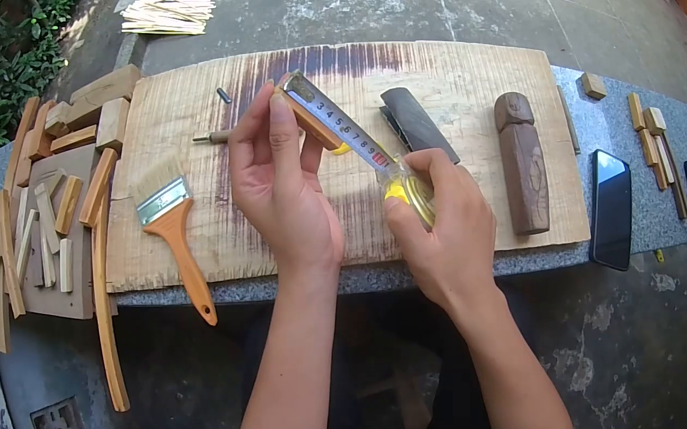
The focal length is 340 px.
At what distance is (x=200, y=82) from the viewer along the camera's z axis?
0.37 metres

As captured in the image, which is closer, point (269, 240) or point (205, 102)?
point (269, 240)

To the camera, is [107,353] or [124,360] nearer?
[107,353]

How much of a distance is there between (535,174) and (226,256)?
323 millimetres

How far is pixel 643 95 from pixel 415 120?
51.4 cm

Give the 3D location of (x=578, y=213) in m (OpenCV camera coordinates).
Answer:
(0.280, -0.006, 0.330)

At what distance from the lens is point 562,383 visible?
888 millimetres

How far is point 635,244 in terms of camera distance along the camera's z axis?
345 mm

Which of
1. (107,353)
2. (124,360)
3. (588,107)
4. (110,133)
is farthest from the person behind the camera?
(124,360)

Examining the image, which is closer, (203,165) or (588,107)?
(203,165)

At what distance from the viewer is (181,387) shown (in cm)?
86.6

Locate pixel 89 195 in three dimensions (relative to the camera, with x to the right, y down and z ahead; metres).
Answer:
(-0.303, -0.029, 0.312)

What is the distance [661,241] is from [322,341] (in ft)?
1.74

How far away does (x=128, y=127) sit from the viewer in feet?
1.17

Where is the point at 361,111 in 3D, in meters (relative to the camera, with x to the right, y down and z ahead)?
(0.019, -0.114, 0.355)

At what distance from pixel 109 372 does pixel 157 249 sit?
16.3 centimetres

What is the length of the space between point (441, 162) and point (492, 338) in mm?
157

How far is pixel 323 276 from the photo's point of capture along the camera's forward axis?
25.5 centimetres

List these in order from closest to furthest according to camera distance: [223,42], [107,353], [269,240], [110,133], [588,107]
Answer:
[269,240] → [107,353] → [110,133] → [588,107] → [223,42]

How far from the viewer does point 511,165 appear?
0.32m

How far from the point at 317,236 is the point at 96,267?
0.28 metres

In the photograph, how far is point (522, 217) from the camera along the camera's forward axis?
0.30m

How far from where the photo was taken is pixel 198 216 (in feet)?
1.08
